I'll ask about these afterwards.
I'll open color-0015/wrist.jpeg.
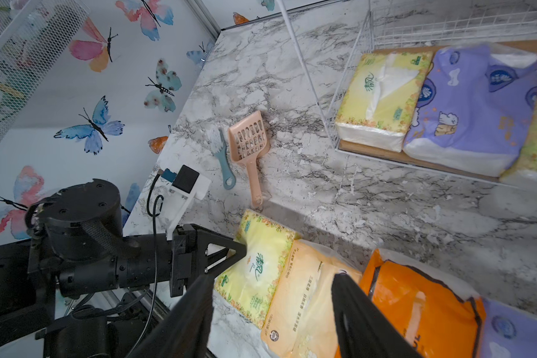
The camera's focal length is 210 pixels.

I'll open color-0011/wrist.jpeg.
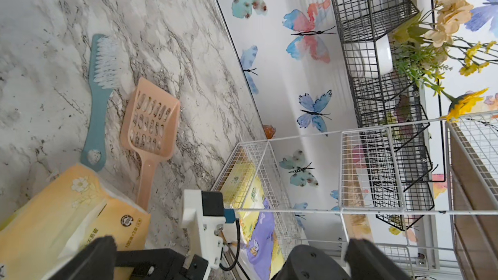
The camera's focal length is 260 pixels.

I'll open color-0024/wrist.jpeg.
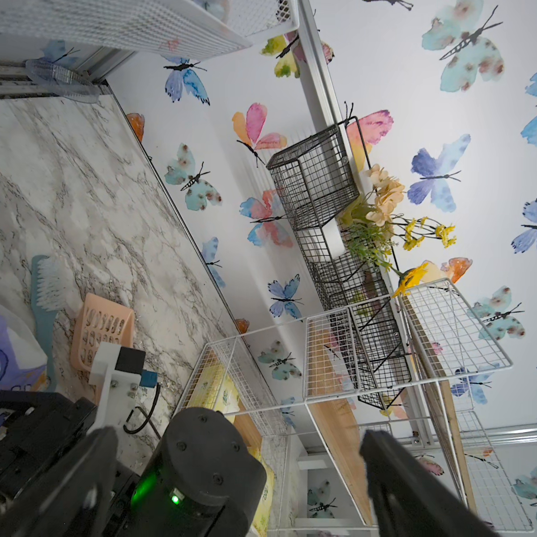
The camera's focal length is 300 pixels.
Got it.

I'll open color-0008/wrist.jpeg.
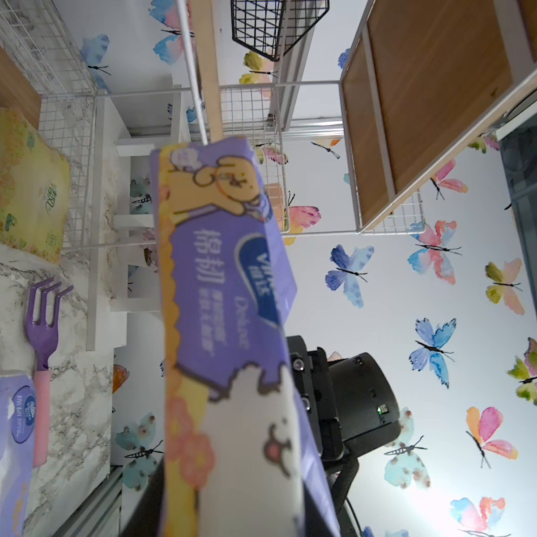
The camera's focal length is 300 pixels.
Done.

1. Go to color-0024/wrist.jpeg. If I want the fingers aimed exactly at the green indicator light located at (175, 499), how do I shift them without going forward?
1.3 in to the left and 3.1 in down.
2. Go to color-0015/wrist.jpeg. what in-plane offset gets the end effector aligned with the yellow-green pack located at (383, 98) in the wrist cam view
Jog 6.0 in to the right and 1.8 in up.
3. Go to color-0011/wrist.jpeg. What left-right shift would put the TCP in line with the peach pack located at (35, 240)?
Estimate: 5.7 in to the left.
